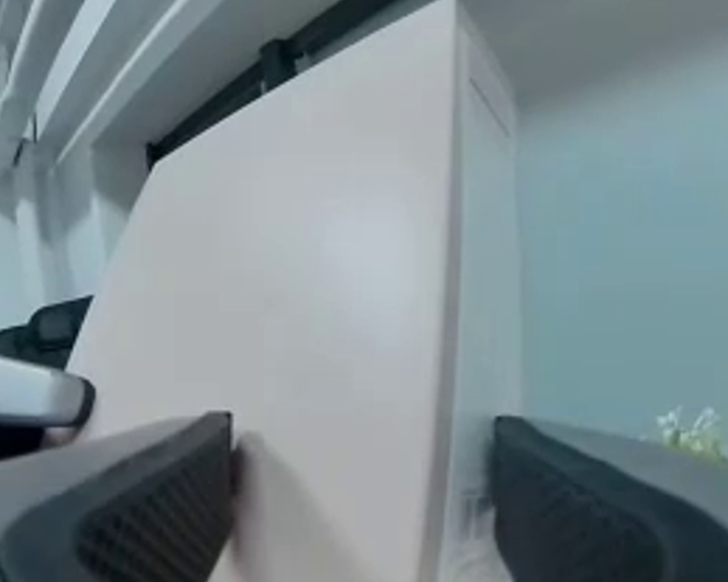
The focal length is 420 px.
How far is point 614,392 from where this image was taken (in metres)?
0.843

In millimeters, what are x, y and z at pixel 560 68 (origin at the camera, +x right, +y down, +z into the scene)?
(415, -447, 752)

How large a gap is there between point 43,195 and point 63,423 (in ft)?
7.800

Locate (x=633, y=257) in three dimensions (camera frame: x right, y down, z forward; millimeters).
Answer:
(534, -51, 760)

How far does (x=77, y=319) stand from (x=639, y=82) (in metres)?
1.849

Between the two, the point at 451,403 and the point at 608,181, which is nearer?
the point at 451,403

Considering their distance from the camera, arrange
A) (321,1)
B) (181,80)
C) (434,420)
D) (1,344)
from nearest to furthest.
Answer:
(434,420) → (321,1) → (181,80) → (1,344)

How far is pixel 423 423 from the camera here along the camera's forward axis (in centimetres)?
8.4

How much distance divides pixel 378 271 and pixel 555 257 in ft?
2.843

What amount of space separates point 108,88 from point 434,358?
1918 millimetres

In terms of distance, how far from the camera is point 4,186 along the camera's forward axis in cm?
200.2

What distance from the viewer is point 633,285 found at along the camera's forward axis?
2.539ft

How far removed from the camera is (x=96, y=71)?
1320 millimetres

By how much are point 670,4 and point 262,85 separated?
1.093 m

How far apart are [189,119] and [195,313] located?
1.667m

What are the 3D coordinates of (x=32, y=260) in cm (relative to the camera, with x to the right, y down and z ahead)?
(-166.3, -9.7, 181.0)

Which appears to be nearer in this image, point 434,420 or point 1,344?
point 434,420

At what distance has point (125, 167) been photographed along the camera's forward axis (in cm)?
163.3

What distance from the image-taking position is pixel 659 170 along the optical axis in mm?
691

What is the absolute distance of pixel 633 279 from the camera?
0.771 m

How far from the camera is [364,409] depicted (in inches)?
3.59

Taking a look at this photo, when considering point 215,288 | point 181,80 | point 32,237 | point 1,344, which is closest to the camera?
point 215,288
